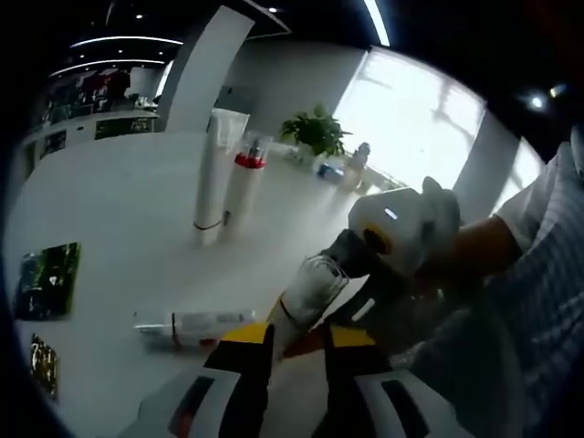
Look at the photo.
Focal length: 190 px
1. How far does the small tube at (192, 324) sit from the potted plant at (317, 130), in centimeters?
Around 102.1 cm.
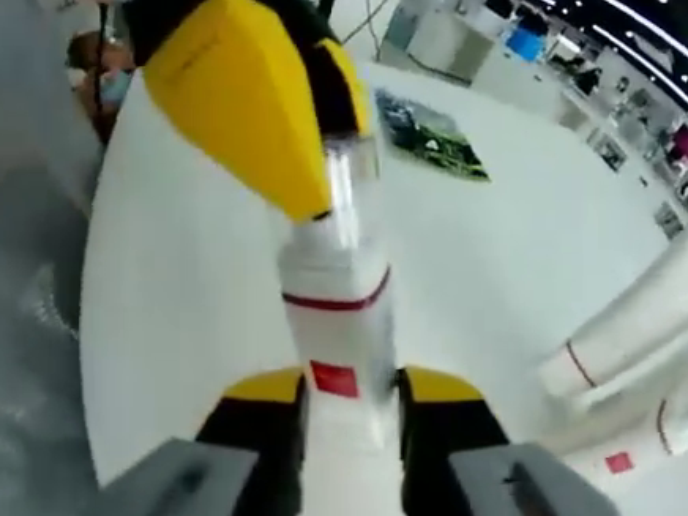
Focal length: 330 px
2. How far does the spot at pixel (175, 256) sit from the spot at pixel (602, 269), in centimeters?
Around 43.8 cm.
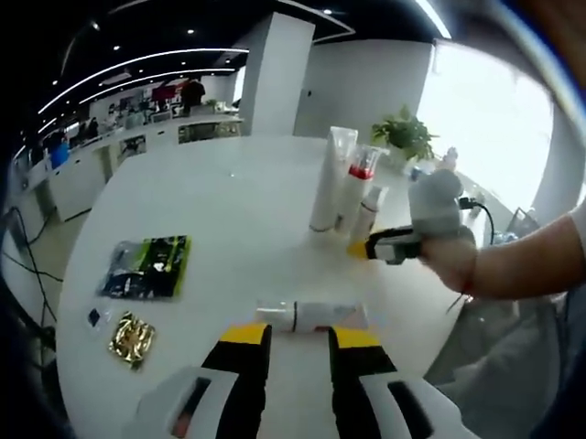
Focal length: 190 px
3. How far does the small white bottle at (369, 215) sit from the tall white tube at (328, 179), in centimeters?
Around 9.1 cm.
